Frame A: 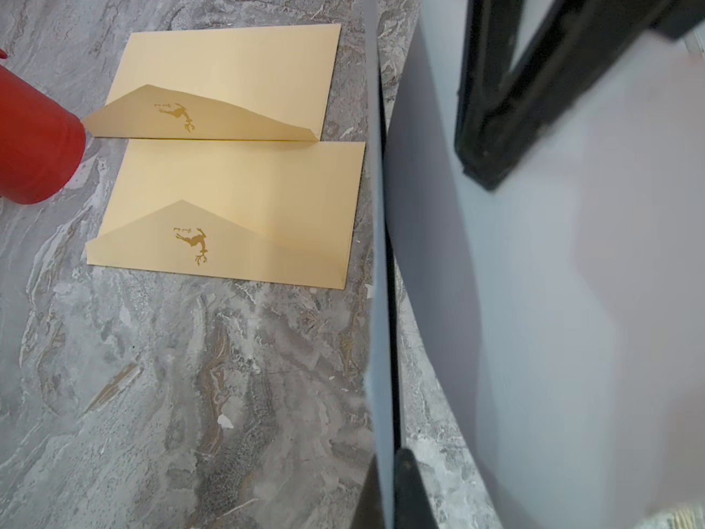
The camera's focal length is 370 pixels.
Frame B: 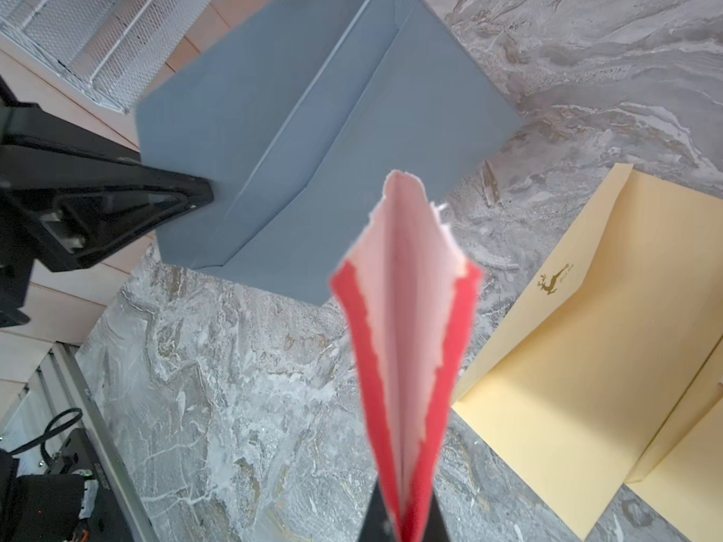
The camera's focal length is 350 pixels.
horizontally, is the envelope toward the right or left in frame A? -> Left
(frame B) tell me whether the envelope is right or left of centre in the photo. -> Right
